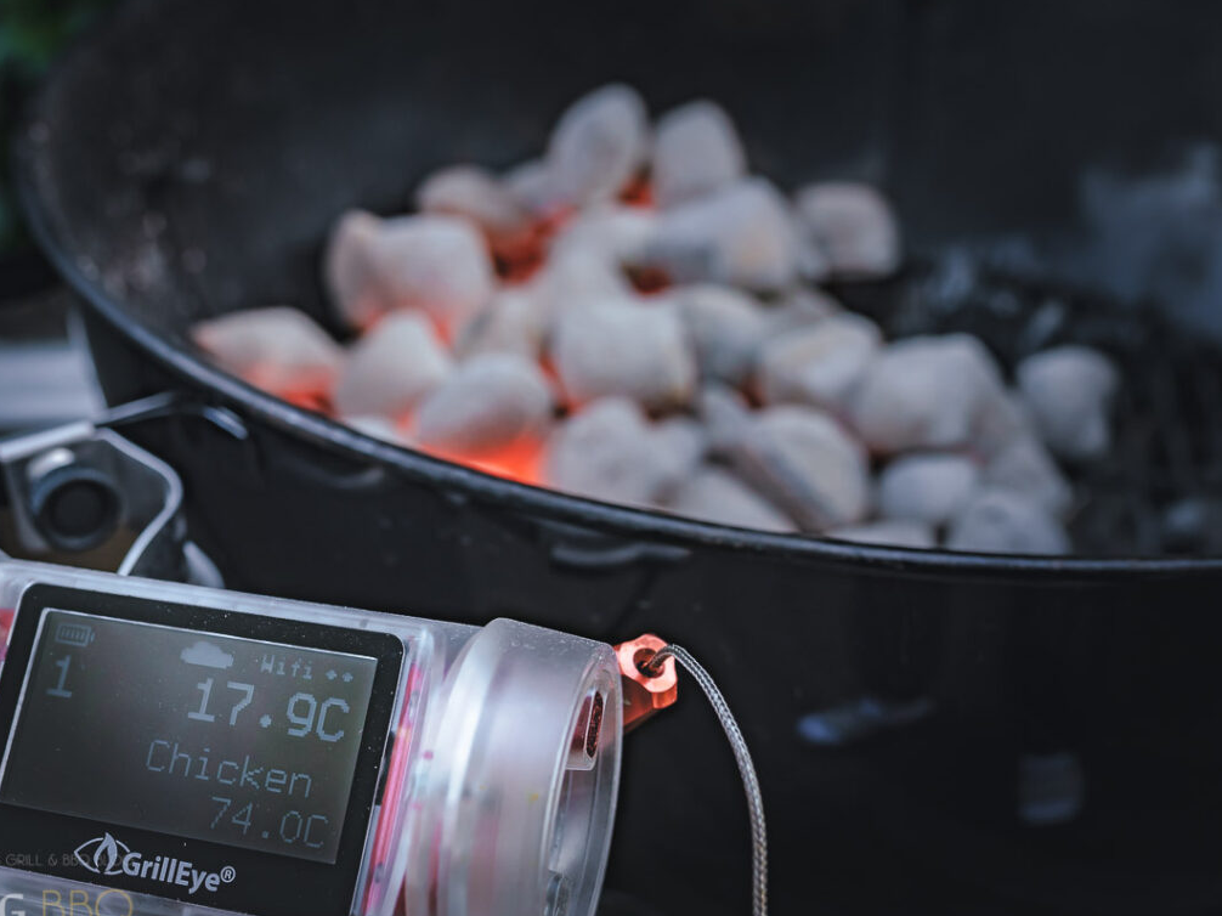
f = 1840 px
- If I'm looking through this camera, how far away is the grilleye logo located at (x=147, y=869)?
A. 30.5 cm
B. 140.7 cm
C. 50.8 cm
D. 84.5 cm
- A
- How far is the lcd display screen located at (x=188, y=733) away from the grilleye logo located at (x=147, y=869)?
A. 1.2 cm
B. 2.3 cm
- B
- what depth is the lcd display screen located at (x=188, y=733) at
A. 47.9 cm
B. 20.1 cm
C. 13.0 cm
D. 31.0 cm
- D
